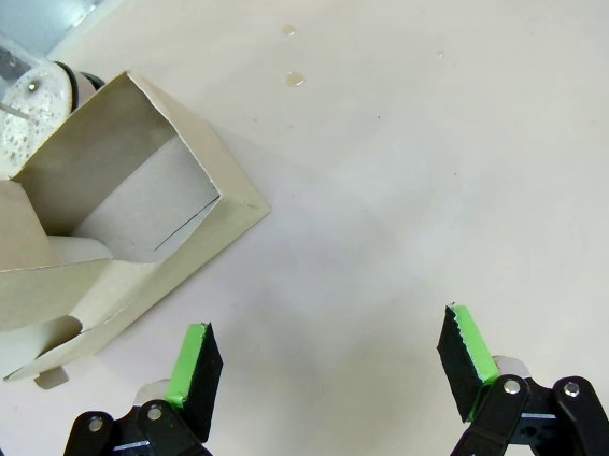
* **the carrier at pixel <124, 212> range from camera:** 10.4 inches
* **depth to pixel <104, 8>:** 11.1 inches
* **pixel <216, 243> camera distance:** 8.9 inches
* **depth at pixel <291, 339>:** 9.5 inches
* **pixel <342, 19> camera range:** 9.8 inches
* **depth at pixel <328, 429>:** 9.2 inches
